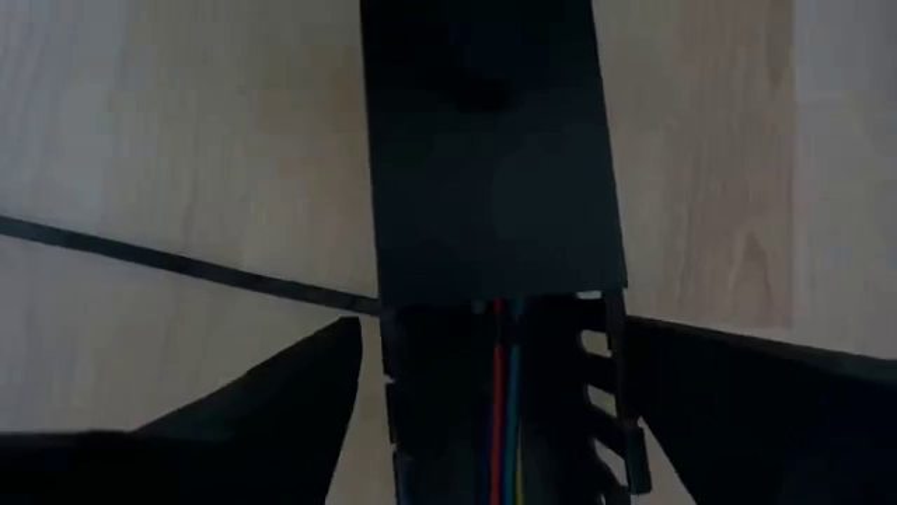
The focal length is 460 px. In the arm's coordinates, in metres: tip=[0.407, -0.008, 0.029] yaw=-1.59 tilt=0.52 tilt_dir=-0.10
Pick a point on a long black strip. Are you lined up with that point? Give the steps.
Long black strip: at (17, 229)
Spot straight below the gripper: (494, 336)
Offset right in the image ≈ -0.141 m
Offset up in the image ≈ 0.032 m
Image right, in the arm's axes = (cos(yaw), sin(yaw)) = (cos(-1.59), sin(-1.59)) = (-0.019, -1.000)
Image up, in the arm's axes = (-sin(yaw), cos(yaw)) = (1.000, -0.019)
Move = offset right × image right + offset up × image up = -0.141 × (-0.019, -1.000) + 0.032 × (1.000, -0.019) = (0.035, 0.140) m
Goal = tip + move = (0.407, -0.008) + (0.035, 0.140) = (0.442, 0.132) m
Length of the move = √(0.035² + 0.140²) = 0.144 m
Lined up (within 0.02 m)? 0.144 ≥ 0.02, so no
